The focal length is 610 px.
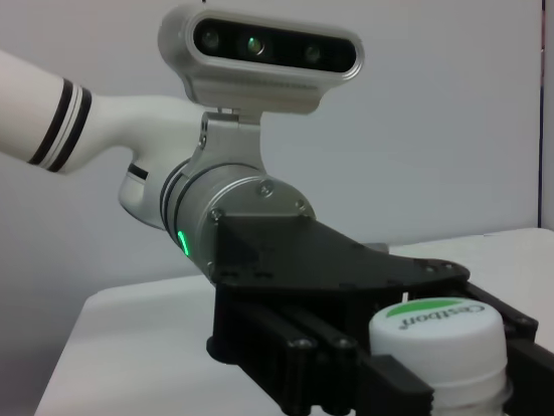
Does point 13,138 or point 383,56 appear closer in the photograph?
point 13,138

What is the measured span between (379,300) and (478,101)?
0.65 m

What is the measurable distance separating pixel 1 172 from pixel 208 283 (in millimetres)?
265

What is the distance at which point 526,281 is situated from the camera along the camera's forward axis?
0.66 meters

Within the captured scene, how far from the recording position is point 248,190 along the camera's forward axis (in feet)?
0.84

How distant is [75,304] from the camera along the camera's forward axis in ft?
2.51

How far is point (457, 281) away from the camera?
0.582 feet

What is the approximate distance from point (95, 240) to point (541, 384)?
0.67 m

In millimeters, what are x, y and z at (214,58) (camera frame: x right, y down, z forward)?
(-26, -62, 255)

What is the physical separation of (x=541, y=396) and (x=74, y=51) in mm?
646

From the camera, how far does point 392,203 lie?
2.568 feet

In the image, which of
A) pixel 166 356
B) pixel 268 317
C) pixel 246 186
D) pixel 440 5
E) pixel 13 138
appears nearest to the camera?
pixel 268 317

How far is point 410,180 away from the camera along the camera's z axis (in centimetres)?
77.6

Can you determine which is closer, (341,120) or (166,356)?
(166,356)

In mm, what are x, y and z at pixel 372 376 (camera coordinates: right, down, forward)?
(19, 34, 123)

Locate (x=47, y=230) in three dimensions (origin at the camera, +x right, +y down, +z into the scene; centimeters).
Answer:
(-26.9, 2.7, 73.0)

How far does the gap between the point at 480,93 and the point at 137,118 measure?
1.683ft

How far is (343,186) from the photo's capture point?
766mm

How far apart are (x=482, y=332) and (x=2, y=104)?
31.3cm

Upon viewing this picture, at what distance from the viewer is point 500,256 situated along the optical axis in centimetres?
72.7

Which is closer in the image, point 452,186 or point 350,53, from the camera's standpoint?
point 350,53

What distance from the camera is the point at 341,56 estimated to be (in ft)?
0.92

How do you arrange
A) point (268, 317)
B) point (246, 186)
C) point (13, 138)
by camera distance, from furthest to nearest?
point (13, 138), point (246, 186), point (268, 317)
